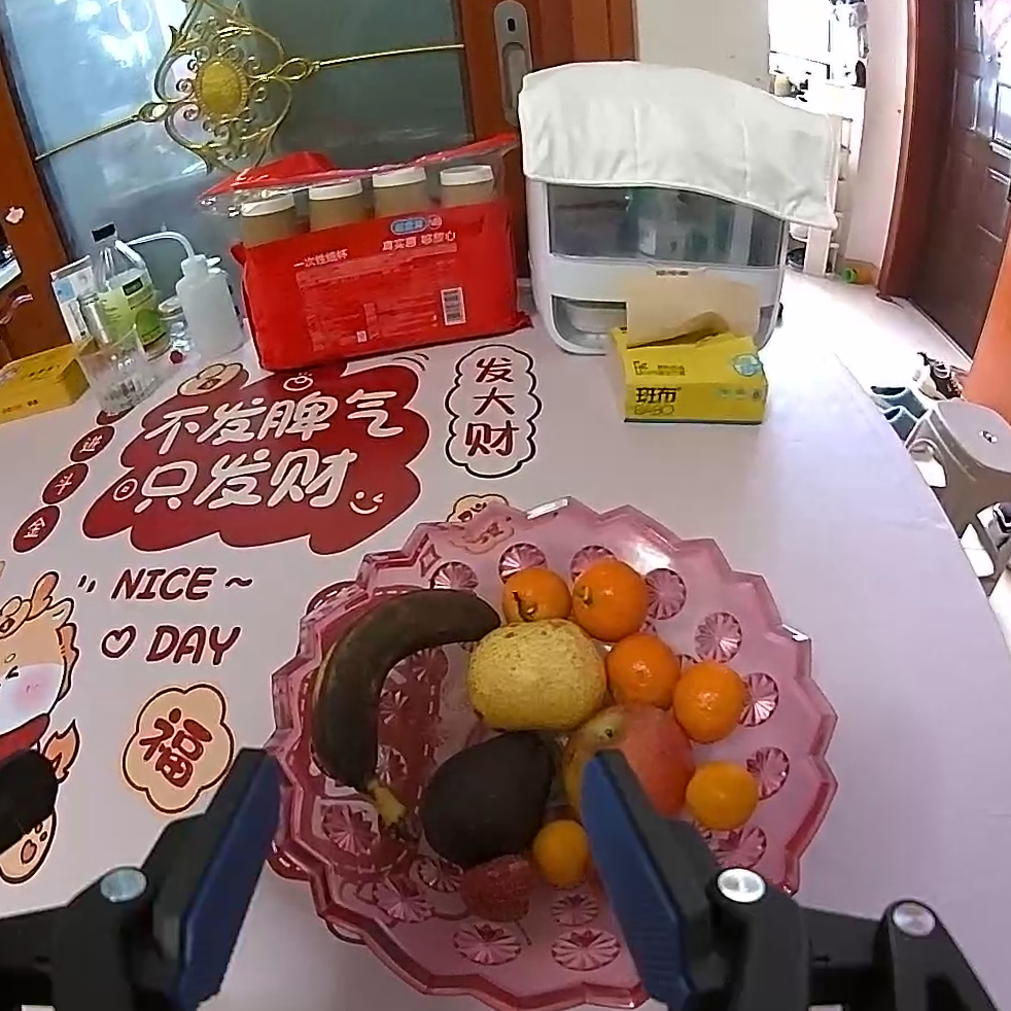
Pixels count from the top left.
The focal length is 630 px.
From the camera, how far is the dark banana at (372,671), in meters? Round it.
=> 0.31 m, roughly.
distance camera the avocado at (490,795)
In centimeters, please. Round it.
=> 27 cm, roughly.
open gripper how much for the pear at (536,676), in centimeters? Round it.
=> 7 cm or so.
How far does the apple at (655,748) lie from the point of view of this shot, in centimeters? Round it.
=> Around 27 cm.
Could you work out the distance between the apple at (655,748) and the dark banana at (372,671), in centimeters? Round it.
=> Looks like 14 cm.
